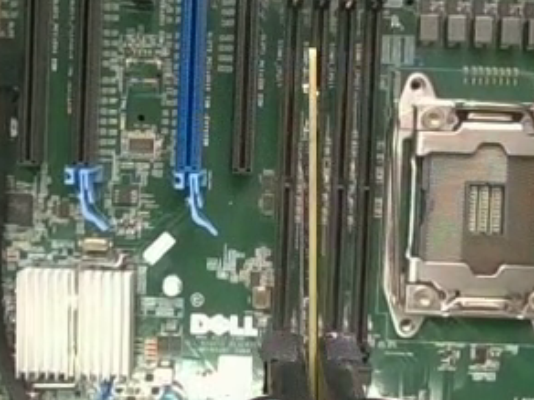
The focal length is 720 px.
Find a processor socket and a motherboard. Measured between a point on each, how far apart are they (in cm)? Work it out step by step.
Processor socket: pixel (483, 185), depth: about 28.2 cm
Motherboard: pixel (236, 13), depth: about 28.1 cm
Difference in the image plane: about 11.8 cm
Depth difference = 28.2 - 28.1 = 0.1 cm
Distance = sqrt(difference in the image plane^2 + depth difference^2) = sqrt(11.8^2 + 0.1^2) = 11.8 cm
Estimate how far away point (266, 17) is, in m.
0.282
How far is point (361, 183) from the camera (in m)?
0.283
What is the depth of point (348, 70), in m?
0.281
